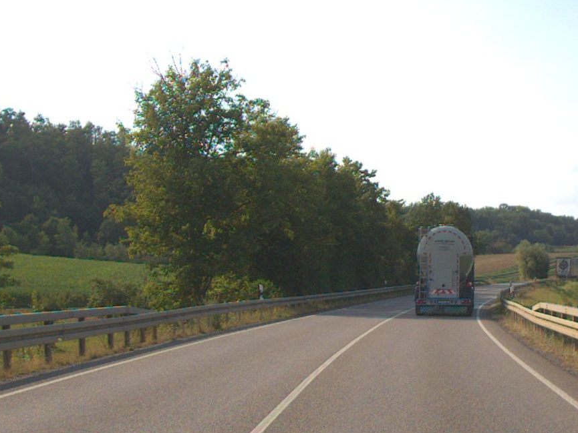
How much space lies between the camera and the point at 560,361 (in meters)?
19.7

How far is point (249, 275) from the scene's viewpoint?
62233 millimetres

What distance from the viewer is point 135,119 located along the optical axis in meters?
56.2

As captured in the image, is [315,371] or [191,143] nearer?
[315,371]

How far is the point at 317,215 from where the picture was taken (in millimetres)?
65894

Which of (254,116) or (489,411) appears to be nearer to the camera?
(489,411)

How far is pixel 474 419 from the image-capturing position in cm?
1122

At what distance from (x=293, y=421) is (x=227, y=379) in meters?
4.58

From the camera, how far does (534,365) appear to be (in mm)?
18679

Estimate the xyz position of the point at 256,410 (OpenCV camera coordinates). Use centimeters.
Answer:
(-37, 208, 1214)

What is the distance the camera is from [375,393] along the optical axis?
45.9ft

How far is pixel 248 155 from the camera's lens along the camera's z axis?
2331 inches

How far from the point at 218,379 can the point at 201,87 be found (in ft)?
137

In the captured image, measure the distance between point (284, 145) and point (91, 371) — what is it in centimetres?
4857

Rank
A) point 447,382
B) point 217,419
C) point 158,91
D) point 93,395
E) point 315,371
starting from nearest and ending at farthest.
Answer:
point 217,419 → point 93,395 → point 447,382 → point 315,371 → point 158,91

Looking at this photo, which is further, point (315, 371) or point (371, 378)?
point (315, 371)

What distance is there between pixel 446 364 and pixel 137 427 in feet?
29.6

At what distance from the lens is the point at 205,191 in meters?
55.8

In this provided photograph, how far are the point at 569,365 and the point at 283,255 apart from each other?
4623cm

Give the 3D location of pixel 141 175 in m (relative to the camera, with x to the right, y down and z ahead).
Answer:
(-7.71, -2.05, 58.12)

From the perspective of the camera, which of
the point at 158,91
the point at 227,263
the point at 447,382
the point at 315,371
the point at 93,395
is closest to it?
the point at 93,395

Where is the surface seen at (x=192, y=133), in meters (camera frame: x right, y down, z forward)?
(-4.89, -4.04, 56.25)

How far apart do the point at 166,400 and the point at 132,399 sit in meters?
0.47
